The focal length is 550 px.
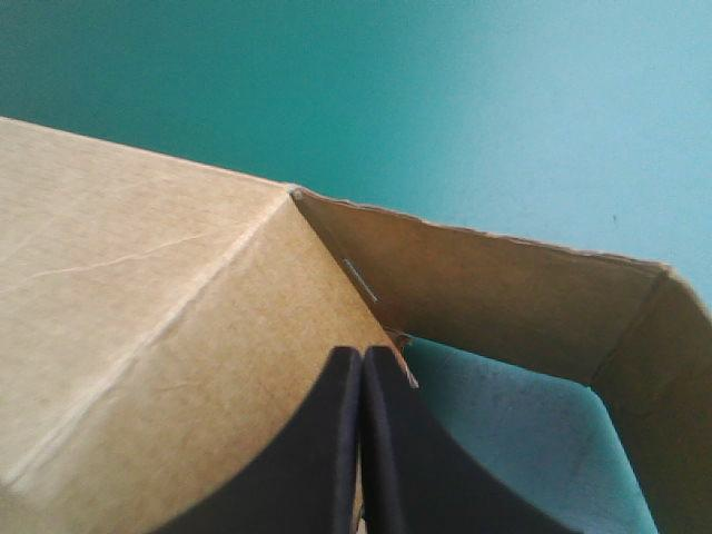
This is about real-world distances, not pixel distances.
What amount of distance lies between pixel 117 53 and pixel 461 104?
28.5 cm

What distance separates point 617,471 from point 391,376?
9.47 inches

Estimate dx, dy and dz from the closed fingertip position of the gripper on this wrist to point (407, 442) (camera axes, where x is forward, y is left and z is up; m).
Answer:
(-0.041, -0.006, 0.002)

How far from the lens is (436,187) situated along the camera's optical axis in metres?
0.351

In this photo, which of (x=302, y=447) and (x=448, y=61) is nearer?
(x=302, y=447)

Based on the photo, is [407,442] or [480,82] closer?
[407,442]

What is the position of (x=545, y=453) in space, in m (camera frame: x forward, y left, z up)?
(0.295, -0.102, -0.113)

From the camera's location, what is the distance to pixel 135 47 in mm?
449

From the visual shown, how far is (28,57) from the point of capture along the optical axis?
0.478 meters

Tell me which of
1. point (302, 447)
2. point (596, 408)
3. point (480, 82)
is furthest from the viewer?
point (480, 82)

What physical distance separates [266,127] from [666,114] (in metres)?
0.257

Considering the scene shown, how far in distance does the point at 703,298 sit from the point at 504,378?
0.113 metres

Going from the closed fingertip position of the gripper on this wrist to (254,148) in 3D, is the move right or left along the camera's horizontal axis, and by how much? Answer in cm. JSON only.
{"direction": "left", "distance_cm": 7.3}

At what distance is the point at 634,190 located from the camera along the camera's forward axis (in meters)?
0.320

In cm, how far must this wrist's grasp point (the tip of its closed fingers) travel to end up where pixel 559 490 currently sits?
21.9

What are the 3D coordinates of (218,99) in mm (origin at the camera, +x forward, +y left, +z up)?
(414, 102, 106)

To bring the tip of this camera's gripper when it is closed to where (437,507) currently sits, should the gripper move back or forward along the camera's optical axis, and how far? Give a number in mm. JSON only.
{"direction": "back", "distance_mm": 58}

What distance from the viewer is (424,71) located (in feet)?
1.234

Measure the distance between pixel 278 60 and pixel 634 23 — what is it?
9.44 inches

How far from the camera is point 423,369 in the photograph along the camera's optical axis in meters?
0.322

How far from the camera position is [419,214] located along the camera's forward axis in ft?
1.147

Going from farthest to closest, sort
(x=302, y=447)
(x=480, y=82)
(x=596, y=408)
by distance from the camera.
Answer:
(x=480, y=82), (x=596, y=408), (x=302, y=447)

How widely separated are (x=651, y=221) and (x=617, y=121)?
0.065 m

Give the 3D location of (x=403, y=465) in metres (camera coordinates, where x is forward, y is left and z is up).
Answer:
(0.075, -0.007, -0.030)

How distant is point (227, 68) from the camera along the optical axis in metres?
0.420

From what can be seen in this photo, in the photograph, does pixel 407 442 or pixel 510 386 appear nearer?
pixel 407 442

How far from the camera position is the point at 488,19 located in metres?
0.374
